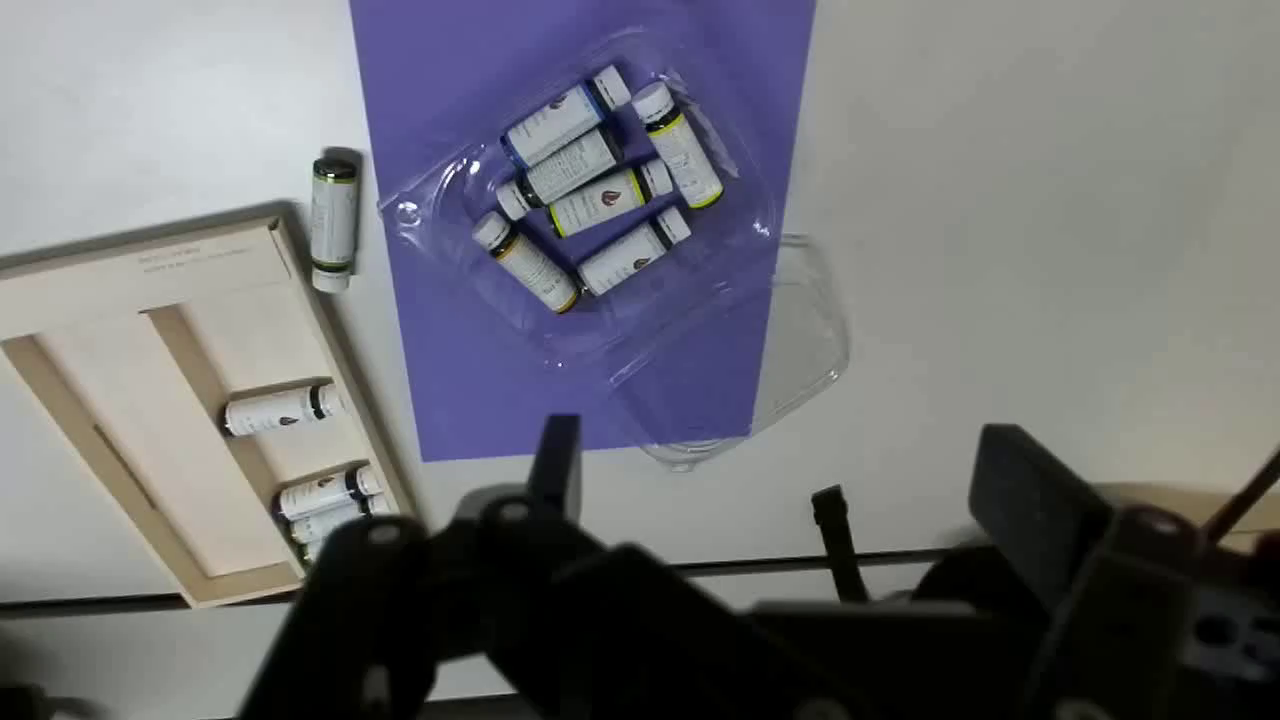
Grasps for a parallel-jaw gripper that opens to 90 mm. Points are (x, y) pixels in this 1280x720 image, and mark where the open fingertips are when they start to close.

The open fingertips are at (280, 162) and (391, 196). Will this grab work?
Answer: Yes

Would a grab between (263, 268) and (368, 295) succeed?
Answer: No

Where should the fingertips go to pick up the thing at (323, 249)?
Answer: [[294, 185], [378, 240]]

